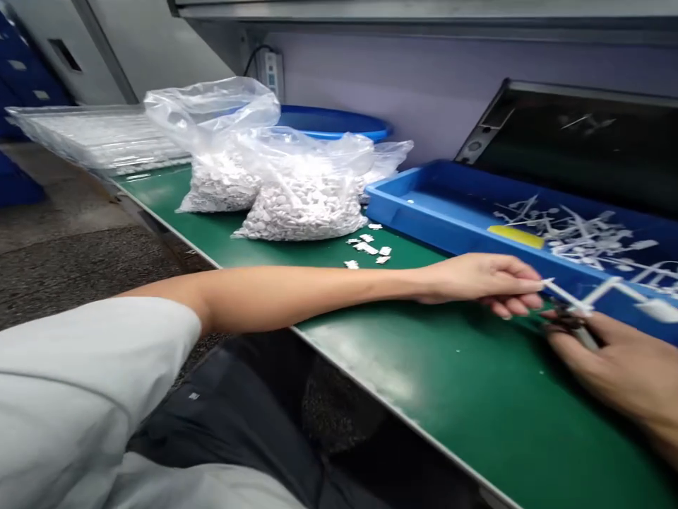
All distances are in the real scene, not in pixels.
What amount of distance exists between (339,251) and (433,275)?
162mm

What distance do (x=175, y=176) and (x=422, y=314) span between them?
64.3cm

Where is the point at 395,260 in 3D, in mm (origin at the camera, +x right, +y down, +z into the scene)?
(87, 12, 349)

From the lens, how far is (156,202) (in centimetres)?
48.3

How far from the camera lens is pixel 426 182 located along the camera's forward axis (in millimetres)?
621

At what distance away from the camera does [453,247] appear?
37.3 cm

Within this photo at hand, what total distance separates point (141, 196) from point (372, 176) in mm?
521

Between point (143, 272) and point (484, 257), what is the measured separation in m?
1.769

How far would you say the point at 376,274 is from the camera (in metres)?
0.236

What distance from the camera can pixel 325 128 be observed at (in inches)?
25.60

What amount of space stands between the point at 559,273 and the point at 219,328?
1.386 ft

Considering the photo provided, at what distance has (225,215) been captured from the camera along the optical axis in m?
0.385

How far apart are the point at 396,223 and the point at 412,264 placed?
0.367 feet

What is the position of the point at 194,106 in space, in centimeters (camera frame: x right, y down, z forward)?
(-21.4, -28.9, 32.0)

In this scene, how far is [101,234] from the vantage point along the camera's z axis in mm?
1479

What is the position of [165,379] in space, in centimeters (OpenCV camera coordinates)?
(-10.8, 10.3, 13.1)

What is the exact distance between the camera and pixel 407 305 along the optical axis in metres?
0.277

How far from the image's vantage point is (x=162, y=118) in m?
0.270
